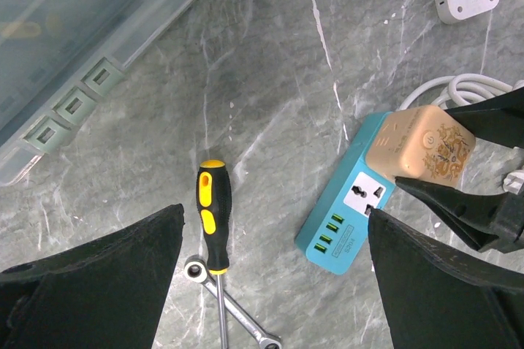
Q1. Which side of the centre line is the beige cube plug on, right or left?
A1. right

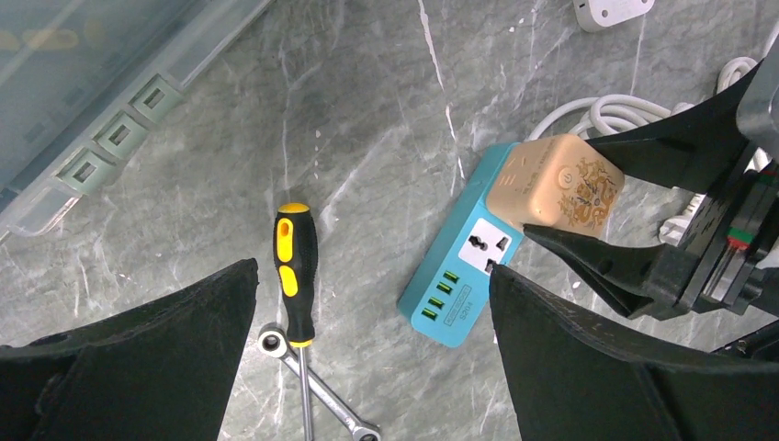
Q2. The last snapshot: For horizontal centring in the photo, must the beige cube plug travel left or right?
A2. left

